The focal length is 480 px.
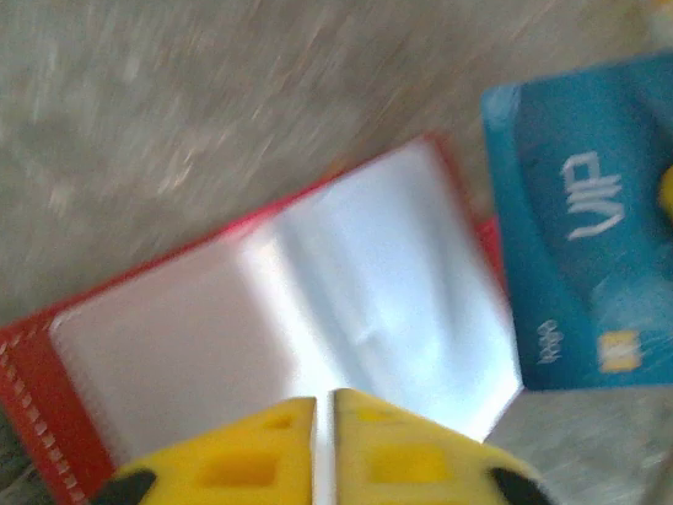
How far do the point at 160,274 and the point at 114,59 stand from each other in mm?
57

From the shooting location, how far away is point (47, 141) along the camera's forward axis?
0.351ft

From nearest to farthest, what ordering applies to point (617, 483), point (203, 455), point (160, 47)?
point (203, 455) → point (160, 47) → point (617, 483)

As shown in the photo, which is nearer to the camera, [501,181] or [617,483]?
[501,181]

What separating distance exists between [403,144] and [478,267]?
0.186 feet

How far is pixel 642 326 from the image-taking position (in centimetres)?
12.6

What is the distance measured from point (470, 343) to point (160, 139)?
0.403 feet

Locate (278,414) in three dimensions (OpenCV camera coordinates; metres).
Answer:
(-0.010, 0.027, 0.081)

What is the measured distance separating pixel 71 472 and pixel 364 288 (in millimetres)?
87

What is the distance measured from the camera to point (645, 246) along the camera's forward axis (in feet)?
0.404

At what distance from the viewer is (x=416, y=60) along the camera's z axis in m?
0.201

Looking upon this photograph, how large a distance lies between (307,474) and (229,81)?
0.115 meters

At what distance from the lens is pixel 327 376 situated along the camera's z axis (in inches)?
5.28

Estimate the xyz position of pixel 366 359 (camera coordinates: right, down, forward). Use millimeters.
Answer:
(9, 31, 143)

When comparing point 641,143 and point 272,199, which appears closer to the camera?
point 641,143

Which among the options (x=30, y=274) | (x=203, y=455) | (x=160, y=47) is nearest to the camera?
(x=203, y=455)

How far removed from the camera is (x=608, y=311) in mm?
128

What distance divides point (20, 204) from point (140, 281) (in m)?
0.030

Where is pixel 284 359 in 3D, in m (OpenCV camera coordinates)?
(-0.014, 0.028, 0.127)

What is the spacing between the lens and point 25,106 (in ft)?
0.346

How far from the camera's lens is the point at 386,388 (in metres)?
0.146

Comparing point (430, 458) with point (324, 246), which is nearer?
point (430, 458)

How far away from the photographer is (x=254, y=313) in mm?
126
